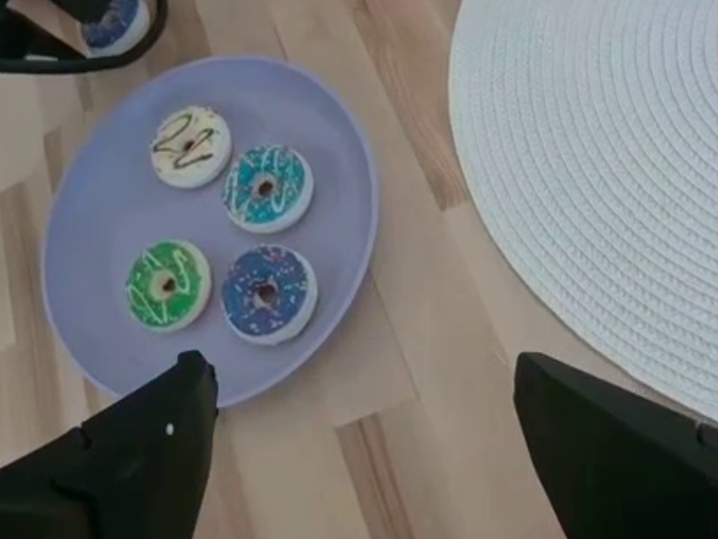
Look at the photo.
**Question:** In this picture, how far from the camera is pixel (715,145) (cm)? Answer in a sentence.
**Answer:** The distance from the camera to pixel (715,145) is 26.3 cm.

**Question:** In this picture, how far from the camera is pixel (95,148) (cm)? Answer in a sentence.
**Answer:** The distance from the camera to pixel (95,148) is 33.2 cm.

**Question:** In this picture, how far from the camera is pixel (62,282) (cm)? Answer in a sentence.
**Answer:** The distance from the camera to pixel (62,282) is 31.0 cm.

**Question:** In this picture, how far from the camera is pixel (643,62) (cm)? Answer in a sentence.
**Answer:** The distance from the camera to pixel (643,62) is 28.1 cm.

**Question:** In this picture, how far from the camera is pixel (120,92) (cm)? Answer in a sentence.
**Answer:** The distance from the camera to pixel (120,92) is 36.7 cm.

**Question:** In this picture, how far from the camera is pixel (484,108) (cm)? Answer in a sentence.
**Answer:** The distance from the camera to pixel (484,108) is 29.6 cm.

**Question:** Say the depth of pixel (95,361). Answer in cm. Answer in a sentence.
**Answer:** From the look of it, pixel (95,361) is 28.9 cm from the camera.

